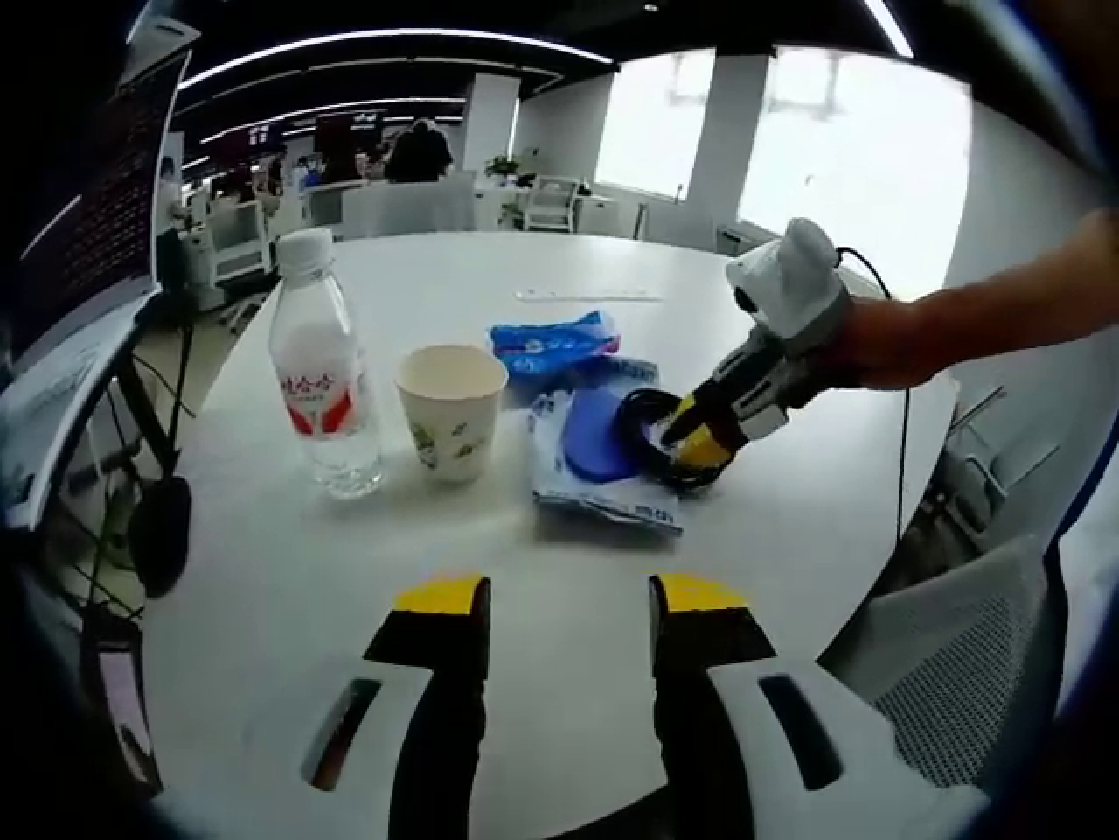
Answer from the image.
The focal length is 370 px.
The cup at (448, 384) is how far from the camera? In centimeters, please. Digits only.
25.2
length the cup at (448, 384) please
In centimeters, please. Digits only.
9.0
